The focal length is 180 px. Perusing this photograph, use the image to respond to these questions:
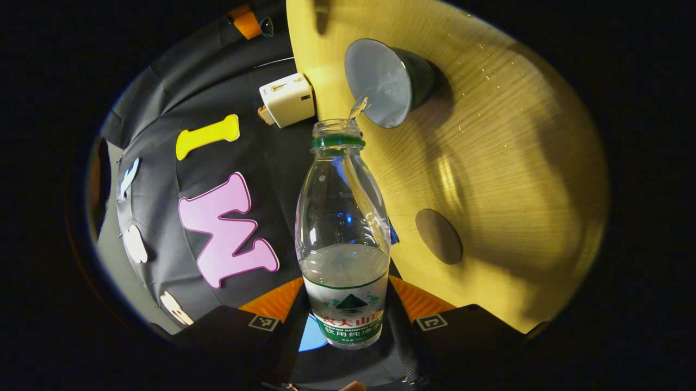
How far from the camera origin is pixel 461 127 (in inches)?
3.79

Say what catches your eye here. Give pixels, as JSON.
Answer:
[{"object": "clear water bottle", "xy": [343, 239]}, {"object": "round brown coaster", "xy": [439, 235]}, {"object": "dark teacup", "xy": [388, 82]}]

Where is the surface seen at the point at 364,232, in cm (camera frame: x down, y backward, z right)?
(2.1, -9.5, 0.9)

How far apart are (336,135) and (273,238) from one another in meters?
0.432

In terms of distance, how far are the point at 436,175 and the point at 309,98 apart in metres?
0.463

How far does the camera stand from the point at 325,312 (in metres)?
0.096

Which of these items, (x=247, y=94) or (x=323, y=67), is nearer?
(x=323, y=67)

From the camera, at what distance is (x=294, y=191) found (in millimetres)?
492

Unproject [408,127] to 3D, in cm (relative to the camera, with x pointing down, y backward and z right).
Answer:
(-8.4, -16.1, 6.4)

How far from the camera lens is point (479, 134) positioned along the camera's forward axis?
0.277 ft

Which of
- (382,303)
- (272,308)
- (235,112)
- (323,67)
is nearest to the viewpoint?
(272,308)

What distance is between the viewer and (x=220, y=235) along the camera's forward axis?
0.406 m

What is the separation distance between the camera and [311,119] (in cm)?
58.2

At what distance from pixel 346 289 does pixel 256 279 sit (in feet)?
1.459

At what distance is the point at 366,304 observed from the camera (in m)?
0.094

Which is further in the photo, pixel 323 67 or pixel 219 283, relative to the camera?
pixel 219 283

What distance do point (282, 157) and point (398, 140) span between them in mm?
427

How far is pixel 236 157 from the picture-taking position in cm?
48.4
